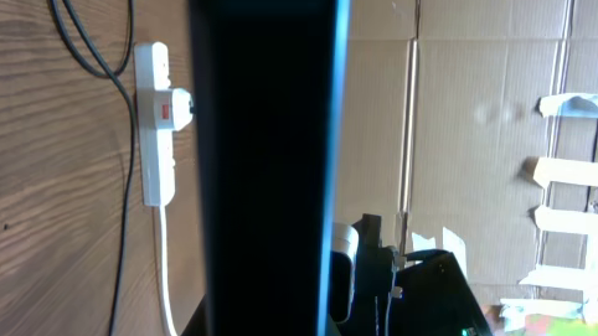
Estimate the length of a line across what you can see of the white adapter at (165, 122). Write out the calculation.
Physical span ≈ 20.3 cm
Opposite edges: (160, 42), (170, 199)
Apparent span = √((170 − 160)² + (199 − 42)²) = 157 px
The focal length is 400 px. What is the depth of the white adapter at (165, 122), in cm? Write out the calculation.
Depth = focal length × physical span / apparent span = 400 × 20.3 / 157 = 51.7 cm
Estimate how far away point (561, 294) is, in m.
0.929
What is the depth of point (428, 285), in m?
0.252
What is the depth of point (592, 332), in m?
0.939
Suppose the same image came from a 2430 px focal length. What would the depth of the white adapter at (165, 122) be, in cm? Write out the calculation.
Depth = focal length × physical span / apparent span = 2430 × 20.3 / 157 = 314.2 cm
